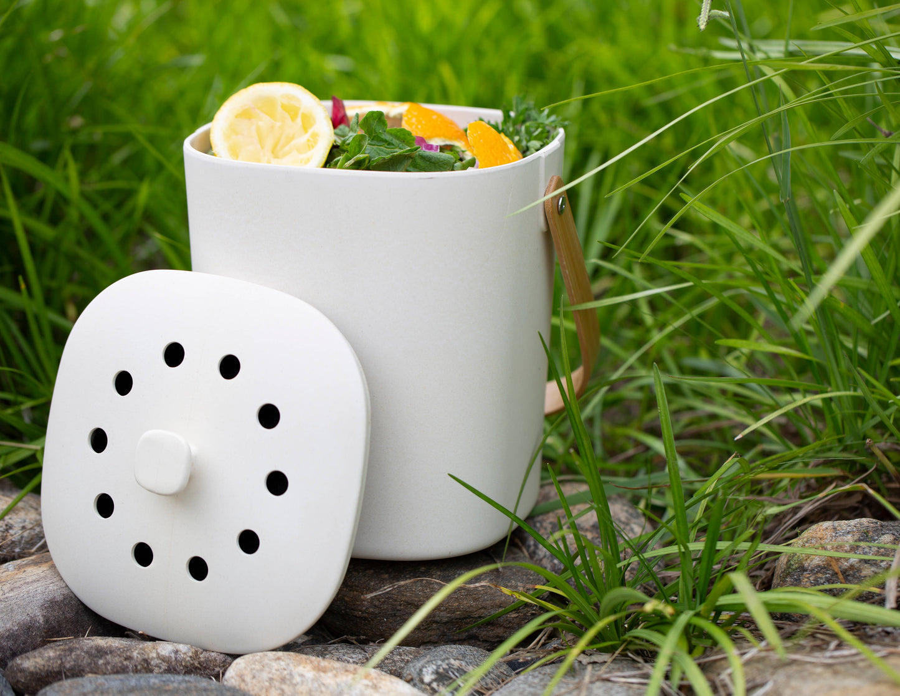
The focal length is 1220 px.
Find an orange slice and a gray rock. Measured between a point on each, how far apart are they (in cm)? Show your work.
Orange slice: at (434, 127), depth ≈ 62.2 cm
Gray rock: at (471, 602), depth ≈ 62.1 cm
Difference in the image plane ≈ 24.2 cm
Depth difference = 62.2 - 62.1 = 0.1 cm
Distance = sqrt(difference in the image plane^2 + depth difference^2) = sqrt(24.2^2 + 0.1^2) = 24.2 cm
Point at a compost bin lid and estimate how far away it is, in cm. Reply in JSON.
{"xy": [206, 459], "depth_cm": 57.6}
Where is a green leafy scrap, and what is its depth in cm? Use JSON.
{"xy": [385, 149], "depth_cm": 59.3}
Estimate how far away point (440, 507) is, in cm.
61.4
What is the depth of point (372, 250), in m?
0.574
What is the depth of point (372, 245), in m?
0.573
